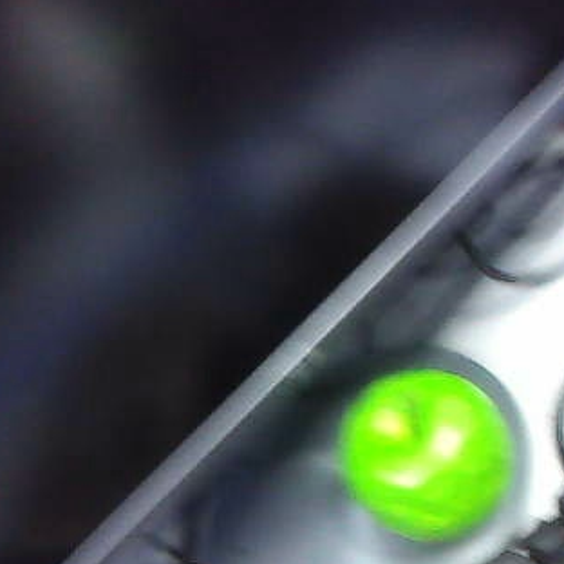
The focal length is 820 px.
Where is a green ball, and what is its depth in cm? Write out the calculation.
Position in the image: (425, 443)
Edge pixels: (363, 393), (491, 512)
Apparent size = sqrt((491 - 363)**2 + (512 - 393)**2) = 175 px
Physical size ~ 8.5 cm
Distance from the camera = focal length * physical size / apparent size = 820 * 8.5 / 175 = 39.8 cm
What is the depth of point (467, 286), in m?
0.55
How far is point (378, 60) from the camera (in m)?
0.33
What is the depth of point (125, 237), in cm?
29.3
